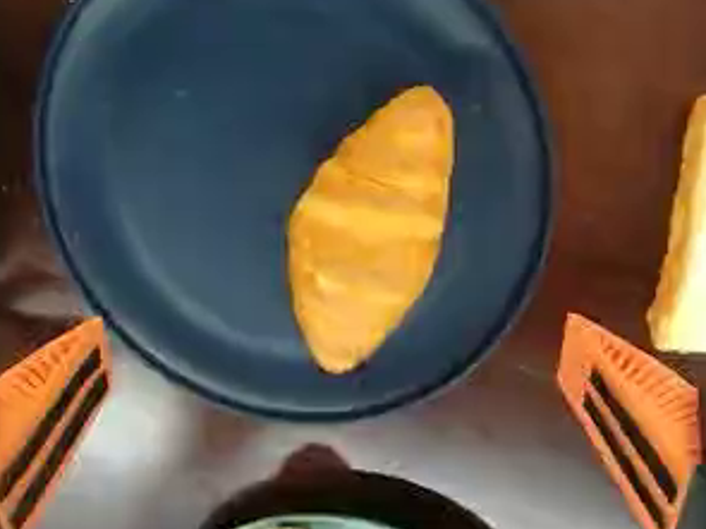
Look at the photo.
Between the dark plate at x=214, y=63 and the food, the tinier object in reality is the food.
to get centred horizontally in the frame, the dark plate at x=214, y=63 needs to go right.
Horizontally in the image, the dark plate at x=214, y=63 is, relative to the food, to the left.
